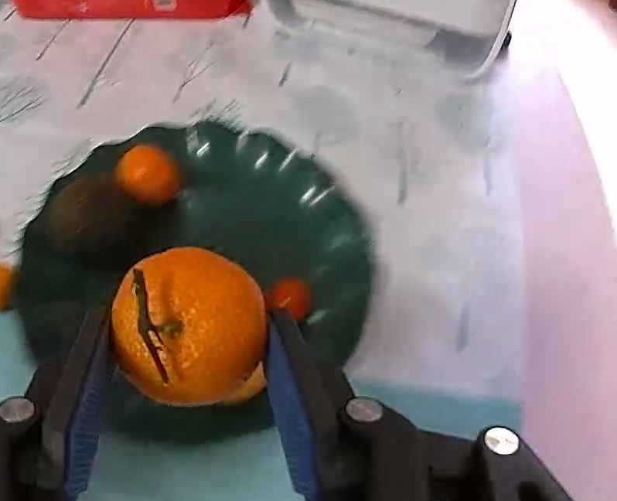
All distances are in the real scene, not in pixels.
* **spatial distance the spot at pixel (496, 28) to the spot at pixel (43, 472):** 17.7 inches
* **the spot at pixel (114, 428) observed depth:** 9.4 inches
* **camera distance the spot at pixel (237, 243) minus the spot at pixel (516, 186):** -2.7 inches
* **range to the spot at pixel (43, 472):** 2.5 inches
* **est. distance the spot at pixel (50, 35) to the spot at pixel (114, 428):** 17.4 inches
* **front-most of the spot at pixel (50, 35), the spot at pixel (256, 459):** The spot at pixel (256, 459)
